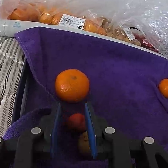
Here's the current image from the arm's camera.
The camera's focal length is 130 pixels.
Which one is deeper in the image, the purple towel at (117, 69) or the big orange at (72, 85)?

The more distant is the purple towel.

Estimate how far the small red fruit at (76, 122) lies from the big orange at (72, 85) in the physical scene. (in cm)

4.2cm

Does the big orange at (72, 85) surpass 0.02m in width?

yep

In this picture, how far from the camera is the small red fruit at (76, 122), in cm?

Roughly 12.2cm from the viewpoint.

